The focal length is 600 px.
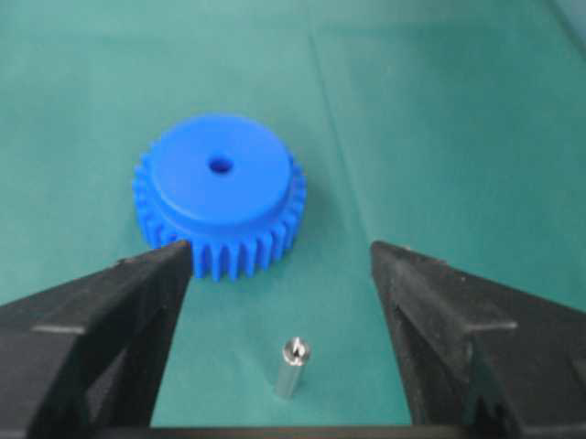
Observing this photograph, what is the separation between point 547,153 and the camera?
388 millimetres

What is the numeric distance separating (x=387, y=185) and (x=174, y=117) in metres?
0.14

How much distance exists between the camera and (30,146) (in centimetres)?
35.7

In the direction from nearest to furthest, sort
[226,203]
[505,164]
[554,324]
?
[554,324] < [226,203] < [505,164]

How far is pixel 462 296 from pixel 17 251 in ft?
0.90

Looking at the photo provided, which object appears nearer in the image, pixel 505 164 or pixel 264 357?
pixel 264 357

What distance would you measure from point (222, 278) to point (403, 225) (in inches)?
4.33

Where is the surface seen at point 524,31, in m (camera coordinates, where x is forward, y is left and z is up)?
(0.463, -0.183, 0.153)

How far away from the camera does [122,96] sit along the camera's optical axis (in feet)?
1.28

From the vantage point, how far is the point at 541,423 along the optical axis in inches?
2.73

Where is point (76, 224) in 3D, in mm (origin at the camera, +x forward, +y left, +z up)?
(327, 117, 2)

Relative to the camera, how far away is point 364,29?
0.45 meters

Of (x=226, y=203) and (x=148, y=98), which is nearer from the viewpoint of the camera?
(x=226, y=203)

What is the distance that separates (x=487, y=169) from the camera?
0.38 metres

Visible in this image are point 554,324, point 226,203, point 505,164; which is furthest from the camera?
point 505,164

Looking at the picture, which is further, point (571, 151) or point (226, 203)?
point (571, 151)

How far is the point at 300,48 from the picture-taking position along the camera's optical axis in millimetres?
431

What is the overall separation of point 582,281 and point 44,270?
291mm

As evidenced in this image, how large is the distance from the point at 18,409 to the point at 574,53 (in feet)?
1.57

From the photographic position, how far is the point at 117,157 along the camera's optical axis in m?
0.36

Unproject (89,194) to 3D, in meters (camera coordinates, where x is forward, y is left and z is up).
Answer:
(0.341, 0.114, 0.019)

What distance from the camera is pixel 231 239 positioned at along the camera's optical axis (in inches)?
11.11

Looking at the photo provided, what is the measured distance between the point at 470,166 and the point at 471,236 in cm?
5.6
